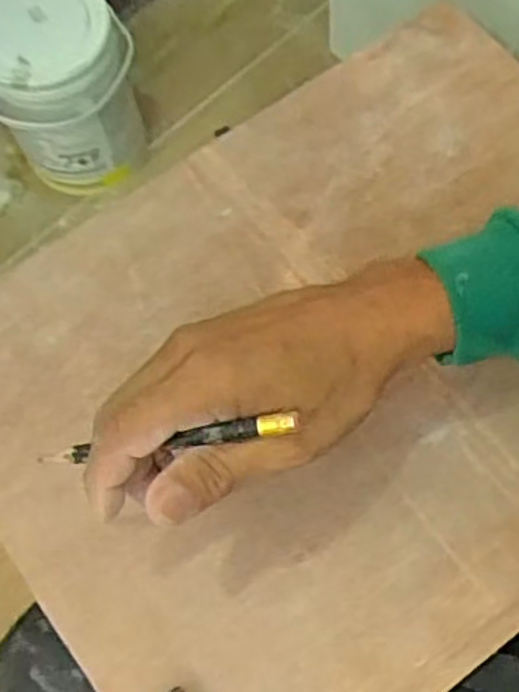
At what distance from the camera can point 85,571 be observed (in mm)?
434

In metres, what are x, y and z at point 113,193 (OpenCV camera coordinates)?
(-0.198, -0.205, 1.186)

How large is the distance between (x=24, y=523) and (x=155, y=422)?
160mm

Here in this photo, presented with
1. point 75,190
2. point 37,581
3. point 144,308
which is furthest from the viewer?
point 75,190

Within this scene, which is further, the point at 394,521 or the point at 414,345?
the point at 394,521

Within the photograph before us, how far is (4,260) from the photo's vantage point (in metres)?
1.16

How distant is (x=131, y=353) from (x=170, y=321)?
0.03 meters

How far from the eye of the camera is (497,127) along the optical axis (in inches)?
21.07

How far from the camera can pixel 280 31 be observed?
1311mm

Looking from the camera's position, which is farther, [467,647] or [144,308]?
[144,308]

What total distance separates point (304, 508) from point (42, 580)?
5.86 inches

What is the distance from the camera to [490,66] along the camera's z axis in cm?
56.1

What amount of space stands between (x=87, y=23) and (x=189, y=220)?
2.081 ft

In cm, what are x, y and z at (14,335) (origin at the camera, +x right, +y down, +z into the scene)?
(-14.7, -0.3, 51.1)

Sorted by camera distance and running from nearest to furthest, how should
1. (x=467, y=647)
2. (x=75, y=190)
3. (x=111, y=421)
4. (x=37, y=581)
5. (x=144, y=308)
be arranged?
(x=111, y=421)
(x=467, y=647)
(x=37, y=581)
(x=144, y=308)
(x=75, y=190)

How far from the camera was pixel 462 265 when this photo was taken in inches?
14.80

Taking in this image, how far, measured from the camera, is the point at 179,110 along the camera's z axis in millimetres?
1291

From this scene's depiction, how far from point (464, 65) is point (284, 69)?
2.444ft

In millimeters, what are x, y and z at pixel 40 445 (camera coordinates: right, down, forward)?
(-127, 60, 476)

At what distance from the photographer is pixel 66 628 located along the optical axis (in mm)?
424

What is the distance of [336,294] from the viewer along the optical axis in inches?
15.03

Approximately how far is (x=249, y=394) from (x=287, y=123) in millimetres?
281

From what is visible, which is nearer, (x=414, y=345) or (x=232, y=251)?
(x=414, y=345)
